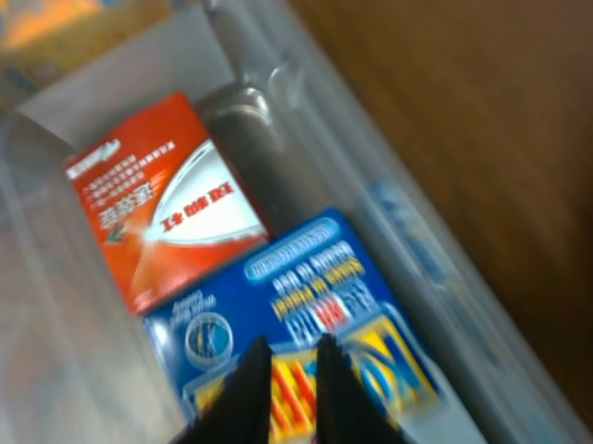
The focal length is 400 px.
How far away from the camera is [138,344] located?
8.19 inches

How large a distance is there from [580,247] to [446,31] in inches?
5.18

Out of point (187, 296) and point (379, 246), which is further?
point (379, 246)

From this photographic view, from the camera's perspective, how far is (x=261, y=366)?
0.247 ft

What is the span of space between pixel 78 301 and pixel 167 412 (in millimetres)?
78

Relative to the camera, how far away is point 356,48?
8.87 inches

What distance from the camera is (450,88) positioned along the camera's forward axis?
213mm

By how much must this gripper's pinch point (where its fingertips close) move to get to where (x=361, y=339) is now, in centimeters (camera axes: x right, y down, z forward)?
(2.7, 1.3, 6.5)

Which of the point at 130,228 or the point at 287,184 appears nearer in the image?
the point at 130,228

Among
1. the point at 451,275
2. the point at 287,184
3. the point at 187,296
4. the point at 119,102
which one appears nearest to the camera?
the point at 187,296

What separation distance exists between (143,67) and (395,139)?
153mm

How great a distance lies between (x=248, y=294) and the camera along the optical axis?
0.170m

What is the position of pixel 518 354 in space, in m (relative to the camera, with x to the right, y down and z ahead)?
(0.101, 0.061, 0.183)

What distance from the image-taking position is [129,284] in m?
0.174

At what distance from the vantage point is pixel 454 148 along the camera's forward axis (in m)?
0.206

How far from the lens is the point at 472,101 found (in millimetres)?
210

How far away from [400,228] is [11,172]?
23.2cm

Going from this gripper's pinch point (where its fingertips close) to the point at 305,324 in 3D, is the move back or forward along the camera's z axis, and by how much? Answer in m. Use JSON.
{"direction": "forward", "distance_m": 0.069}

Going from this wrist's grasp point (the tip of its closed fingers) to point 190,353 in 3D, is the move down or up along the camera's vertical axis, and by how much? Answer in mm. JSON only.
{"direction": "down", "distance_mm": 20}

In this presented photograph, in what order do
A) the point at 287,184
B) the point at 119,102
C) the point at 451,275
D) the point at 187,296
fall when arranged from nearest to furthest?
the point at 187,296
the point at 451,275
the point at 287,184
the point at 119,102

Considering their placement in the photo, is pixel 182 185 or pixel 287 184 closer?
pixel 182 185

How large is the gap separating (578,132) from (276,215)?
0.516ft

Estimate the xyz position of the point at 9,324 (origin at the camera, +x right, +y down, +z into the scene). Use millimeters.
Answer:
(-161, 58, 221)

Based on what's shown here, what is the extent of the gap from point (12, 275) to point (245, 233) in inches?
6.01

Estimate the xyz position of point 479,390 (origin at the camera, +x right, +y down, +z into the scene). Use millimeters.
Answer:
(83, 77, 182)

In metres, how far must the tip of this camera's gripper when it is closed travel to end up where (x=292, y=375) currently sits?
0.069

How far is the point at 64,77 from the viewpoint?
234mm
